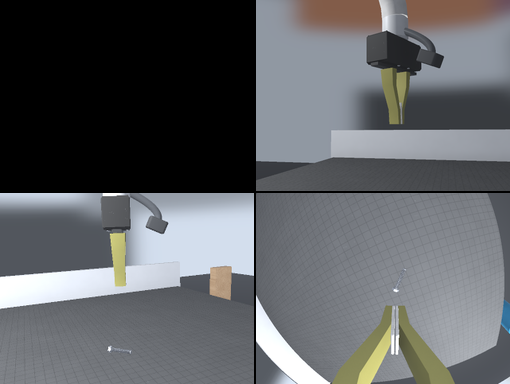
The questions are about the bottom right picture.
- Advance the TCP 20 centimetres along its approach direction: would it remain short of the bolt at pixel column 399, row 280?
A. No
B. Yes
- A
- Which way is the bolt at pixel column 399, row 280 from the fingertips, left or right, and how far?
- Right: 0.8 centimetres
